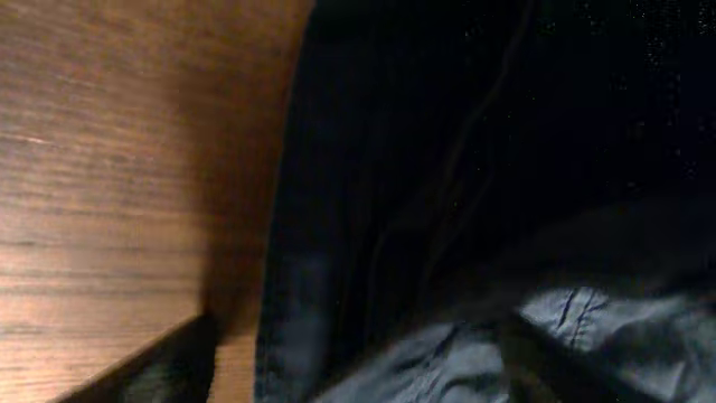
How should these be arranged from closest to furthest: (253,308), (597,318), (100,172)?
1. (100,172)
2. (253,308)
3. (597,318)

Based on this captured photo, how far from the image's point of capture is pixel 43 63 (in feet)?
0.22

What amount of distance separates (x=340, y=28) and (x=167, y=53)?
3.6cm

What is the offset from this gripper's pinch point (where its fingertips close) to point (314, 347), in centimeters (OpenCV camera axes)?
(-1.2, 0.8, 1.0)

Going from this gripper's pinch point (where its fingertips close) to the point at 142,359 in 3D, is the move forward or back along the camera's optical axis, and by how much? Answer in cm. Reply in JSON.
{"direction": "back", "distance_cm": 2.7}

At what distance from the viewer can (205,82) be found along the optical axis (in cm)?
7.6

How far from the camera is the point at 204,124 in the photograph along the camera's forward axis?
79mm

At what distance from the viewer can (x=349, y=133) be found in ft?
0.29

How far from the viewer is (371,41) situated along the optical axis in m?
0.08

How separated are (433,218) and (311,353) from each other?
2.07 inches

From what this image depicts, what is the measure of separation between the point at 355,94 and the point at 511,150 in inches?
1.87

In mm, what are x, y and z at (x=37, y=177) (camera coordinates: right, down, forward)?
(-64, -5, 71)

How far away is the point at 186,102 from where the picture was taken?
7.6 cm

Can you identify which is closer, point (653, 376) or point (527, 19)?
point (527, 19)

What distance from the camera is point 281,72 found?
0.08m

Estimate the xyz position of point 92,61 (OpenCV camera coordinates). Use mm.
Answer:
(-51, -27, 68)

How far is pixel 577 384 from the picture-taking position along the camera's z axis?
2.39 inches

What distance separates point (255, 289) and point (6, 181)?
0.06m

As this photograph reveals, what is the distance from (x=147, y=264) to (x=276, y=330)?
3.8cm

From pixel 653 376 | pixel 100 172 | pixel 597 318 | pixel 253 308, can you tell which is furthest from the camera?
pixel 653 376

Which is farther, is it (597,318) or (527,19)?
(597,318)

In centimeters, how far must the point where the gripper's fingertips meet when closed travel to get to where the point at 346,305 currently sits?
1.0

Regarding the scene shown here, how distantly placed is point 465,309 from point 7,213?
0.388 ft

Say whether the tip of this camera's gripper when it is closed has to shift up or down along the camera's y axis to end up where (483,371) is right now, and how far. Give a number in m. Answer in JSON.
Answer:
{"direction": "down", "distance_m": 0.028}

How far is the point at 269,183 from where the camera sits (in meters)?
0.09

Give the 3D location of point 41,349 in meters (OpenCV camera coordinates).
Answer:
(-0.074, 0.034, 0.084)

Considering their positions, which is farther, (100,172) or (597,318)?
(597,318)
